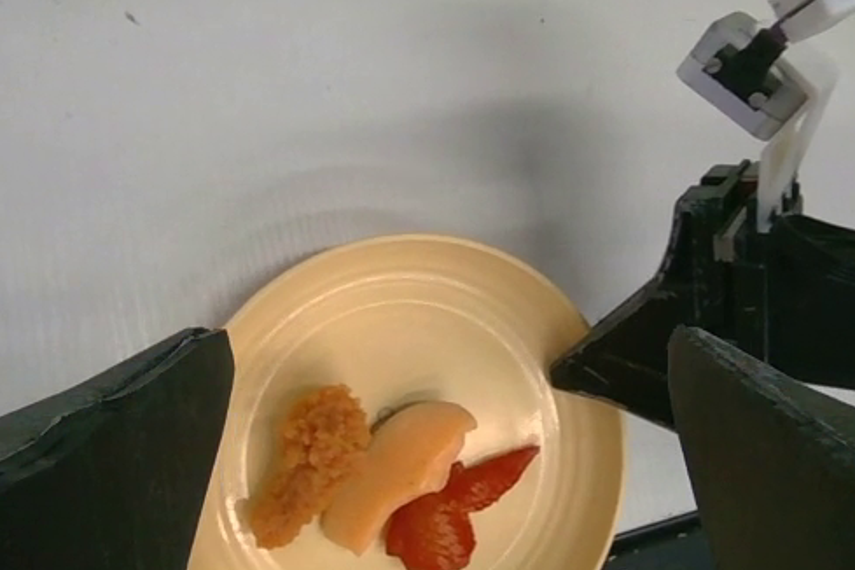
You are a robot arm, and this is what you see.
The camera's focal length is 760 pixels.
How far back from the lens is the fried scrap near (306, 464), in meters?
Approximately 0.31 meters.
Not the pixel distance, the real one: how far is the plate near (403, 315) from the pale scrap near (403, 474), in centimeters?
Approximately 7 centimeters.
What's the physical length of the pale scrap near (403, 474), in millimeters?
Approximately 73 millimeters.
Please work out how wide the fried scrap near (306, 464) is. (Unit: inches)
Approximately 1 inch.
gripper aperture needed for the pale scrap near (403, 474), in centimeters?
Approximately 3 centimeters.
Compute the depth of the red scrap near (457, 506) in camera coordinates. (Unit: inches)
Approximately 13 inches.
